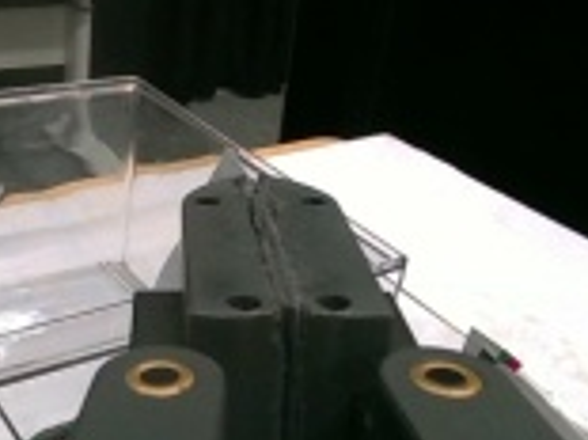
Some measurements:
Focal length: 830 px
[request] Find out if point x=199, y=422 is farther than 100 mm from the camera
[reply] nope
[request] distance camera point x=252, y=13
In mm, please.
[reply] approx. 2404 mm
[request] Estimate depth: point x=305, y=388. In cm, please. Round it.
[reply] approx. 8 cm
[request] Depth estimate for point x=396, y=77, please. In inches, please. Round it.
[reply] approx. 59 in
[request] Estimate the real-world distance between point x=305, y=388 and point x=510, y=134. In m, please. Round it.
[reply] approx. 1.34 m
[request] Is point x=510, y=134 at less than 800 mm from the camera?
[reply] nope
